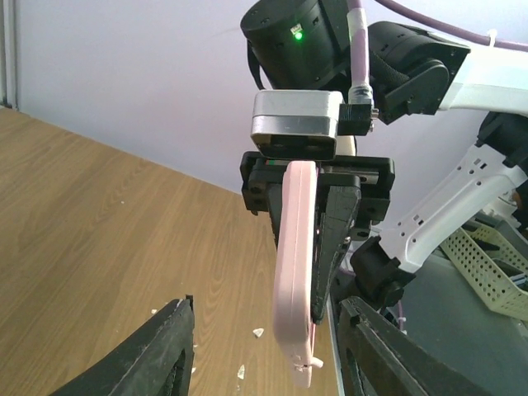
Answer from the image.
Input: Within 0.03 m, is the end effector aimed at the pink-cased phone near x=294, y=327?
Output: Yes
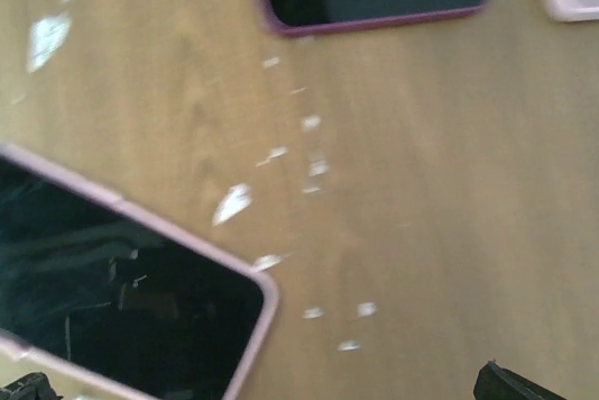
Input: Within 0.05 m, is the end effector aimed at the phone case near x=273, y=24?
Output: No
